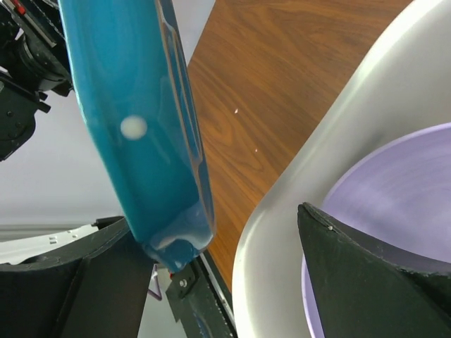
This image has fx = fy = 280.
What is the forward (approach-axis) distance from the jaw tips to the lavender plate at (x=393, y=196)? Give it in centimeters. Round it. 2
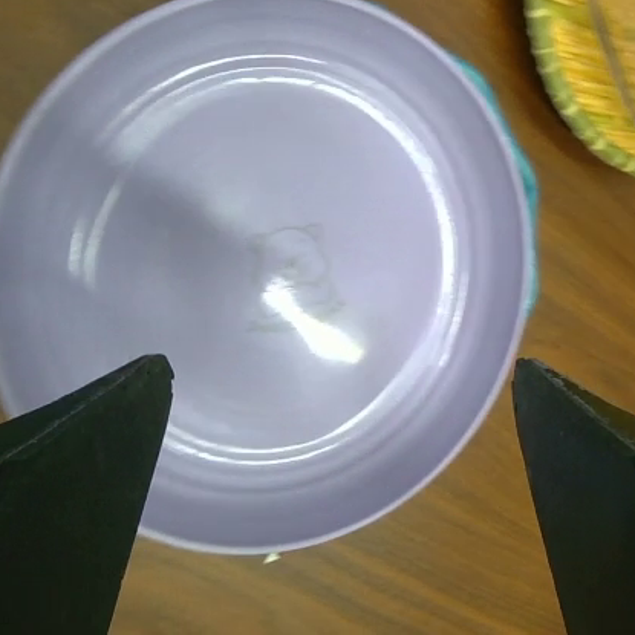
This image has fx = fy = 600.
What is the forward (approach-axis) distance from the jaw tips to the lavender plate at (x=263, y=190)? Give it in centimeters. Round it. 9
